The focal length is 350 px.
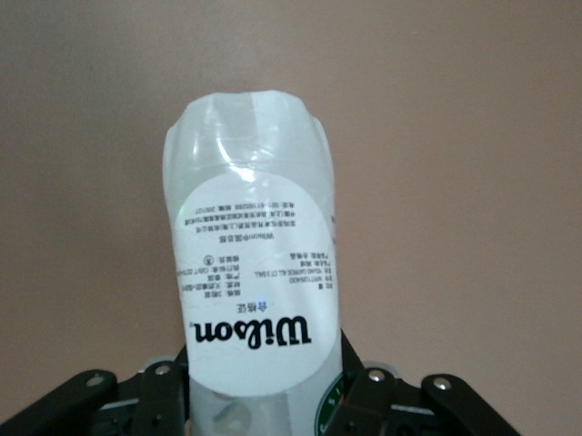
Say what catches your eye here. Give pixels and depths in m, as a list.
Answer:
- can [254,263]: 0.117 m

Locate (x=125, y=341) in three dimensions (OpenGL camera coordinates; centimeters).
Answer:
(-9.4, -6.7, -19.6)

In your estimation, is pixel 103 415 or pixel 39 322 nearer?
pixel 103 415

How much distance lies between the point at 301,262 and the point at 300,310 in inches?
0.62

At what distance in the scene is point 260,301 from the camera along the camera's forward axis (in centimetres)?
11.5

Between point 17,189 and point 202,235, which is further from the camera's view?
point 17,189

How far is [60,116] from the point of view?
0.707ft

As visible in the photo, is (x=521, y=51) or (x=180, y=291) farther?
(x=521, y=51)

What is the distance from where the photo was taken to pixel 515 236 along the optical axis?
22.1 cm

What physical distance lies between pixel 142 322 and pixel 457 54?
0.875ft

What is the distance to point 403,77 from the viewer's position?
0.23m

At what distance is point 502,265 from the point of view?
0.22 metres

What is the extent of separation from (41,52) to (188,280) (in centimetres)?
20.7

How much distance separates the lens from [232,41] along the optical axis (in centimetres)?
23.2

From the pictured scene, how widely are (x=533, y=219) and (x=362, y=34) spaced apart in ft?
0.55

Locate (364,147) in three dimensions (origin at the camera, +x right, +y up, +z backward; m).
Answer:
(0.045, 0.047, -0.225)

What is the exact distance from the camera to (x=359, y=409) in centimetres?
9.1

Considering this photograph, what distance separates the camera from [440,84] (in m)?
0.24
